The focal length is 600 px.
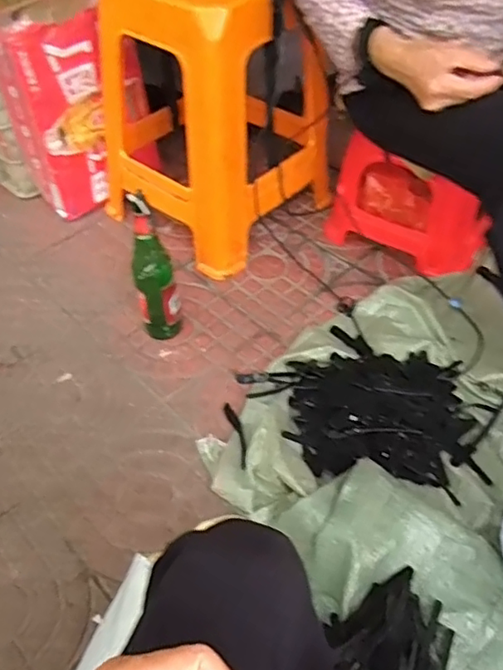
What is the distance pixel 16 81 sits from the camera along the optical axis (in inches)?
43.35

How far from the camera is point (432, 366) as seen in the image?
980 millimetres

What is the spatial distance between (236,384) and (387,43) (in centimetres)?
53.1

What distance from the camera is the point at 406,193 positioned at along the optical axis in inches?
43.91

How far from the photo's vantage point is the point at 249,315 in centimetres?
111.8

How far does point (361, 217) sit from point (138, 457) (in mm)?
589

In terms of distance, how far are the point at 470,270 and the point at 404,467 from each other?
1.493 feet

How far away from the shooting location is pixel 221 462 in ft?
2.904

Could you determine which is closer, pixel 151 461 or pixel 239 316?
pixel 151 461

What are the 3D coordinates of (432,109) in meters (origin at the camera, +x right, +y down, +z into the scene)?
(0.225, -0.282, 0.778)

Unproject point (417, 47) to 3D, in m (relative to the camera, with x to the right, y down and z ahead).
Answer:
(0.206, -0.356, 0.775)

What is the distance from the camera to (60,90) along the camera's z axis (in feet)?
3.696

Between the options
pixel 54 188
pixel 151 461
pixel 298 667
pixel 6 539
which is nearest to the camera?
pixel 298 667

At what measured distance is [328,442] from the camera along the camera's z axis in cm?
88.5

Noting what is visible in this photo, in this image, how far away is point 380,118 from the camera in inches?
36.97

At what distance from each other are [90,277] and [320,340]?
1.560 ft

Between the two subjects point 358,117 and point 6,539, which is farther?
point 358,117

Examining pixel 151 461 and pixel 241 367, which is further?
pixel 241 367

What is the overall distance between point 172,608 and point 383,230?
88.2cm

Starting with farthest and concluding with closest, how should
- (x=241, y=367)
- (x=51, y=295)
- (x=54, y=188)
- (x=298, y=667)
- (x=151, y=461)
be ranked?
(x=54, y=188) → (x=51, y=295) → (x=241, y=367) → (x=151, y=461) → (x=298, y=667)

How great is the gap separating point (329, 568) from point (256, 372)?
0.356 m

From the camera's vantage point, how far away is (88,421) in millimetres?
946

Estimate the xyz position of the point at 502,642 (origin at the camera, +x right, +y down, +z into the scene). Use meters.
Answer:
(0.285, 0.349, 0.682)
